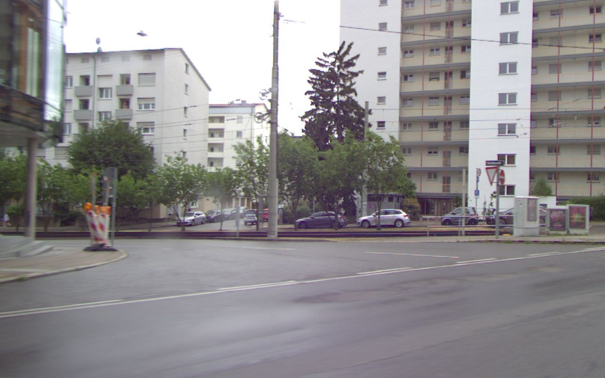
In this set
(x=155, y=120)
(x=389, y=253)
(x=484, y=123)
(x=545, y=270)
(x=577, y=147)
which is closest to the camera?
(x=545, y=270)

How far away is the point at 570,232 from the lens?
17.8 m

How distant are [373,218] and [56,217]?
1362 inches

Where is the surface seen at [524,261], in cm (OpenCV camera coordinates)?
(469, 147, 1001)

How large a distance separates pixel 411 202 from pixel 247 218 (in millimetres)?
16961

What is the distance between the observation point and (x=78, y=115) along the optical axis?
56509mm

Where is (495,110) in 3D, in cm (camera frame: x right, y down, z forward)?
(1814, -714, 4452)

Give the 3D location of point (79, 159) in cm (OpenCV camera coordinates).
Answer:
(-2161, -271, 4578)

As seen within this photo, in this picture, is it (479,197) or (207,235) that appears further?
(479,197)

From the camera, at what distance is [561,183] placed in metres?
49.3

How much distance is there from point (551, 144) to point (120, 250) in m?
48.2

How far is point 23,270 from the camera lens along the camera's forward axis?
29.2 feet

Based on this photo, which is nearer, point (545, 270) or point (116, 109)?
point (545, 270)

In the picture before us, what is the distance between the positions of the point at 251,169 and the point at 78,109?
107 ft

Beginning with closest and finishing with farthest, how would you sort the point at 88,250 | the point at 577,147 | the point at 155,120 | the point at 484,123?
the point at 88,250
the point at 484,123
the point at 577,147
the point at 155,120

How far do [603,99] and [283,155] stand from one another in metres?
35.9

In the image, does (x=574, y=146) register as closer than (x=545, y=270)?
No

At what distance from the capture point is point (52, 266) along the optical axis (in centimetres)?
961

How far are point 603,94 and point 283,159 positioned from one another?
3585cm

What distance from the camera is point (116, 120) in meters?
50.1

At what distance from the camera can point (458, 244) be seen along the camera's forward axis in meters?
14.1

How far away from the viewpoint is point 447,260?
33.2ft

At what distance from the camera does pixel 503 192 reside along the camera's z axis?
145ft
